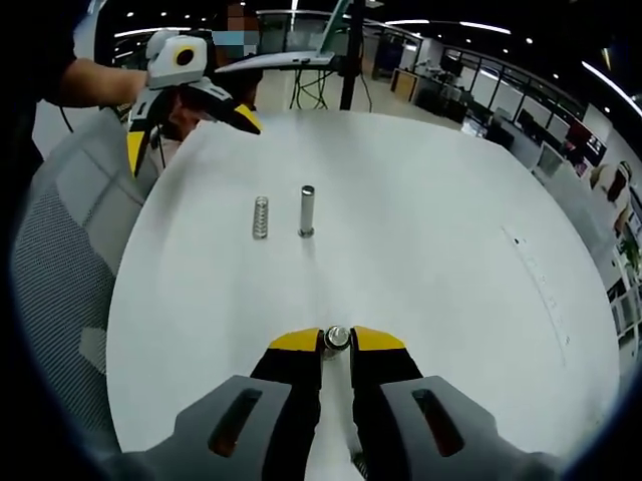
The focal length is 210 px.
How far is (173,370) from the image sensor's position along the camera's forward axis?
0.112 metres

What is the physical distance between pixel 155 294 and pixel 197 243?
0.073 m

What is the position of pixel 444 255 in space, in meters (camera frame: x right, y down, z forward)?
(0.138, 0.023, 0.227)

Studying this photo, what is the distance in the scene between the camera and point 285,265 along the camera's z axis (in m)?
0.196

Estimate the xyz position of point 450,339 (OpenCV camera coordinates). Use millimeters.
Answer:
(115, 98, 161)

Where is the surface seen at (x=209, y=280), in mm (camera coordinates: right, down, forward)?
(-113, 41, 173)

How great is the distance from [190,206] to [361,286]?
0.748 feet

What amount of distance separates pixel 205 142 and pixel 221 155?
0.086m

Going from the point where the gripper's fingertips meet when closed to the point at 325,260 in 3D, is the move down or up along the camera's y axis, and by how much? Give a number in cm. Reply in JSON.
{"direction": "up", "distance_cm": 3.8}

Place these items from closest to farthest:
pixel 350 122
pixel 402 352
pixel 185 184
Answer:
1. pixel 402 352
2. pixel 185 184
3. pixel 350 122

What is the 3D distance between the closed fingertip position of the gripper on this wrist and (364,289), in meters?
0.071

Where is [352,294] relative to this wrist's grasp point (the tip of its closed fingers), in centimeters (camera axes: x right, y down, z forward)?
(1.6, -1.0, 5.9)

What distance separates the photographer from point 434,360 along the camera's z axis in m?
0.147

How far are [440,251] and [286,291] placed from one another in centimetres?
18.1

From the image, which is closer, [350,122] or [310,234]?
[310,234]

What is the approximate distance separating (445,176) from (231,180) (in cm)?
37.3

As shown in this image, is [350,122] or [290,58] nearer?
[290,58]

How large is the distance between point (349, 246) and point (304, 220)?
5.4 cm

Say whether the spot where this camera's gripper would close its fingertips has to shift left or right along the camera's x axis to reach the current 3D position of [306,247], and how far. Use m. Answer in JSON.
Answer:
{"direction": "left", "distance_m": 0.027}

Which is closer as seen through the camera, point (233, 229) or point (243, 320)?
point (243, 320)

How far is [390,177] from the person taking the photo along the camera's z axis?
0.315m

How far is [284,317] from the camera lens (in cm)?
16.3

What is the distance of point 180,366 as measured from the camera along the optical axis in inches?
4.58

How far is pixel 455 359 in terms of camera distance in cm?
14.7

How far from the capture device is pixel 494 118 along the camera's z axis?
3112mm

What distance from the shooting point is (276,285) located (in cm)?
18.1

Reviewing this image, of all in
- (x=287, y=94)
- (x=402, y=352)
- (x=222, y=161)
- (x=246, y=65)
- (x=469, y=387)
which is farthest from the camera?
(x=287, y=94)
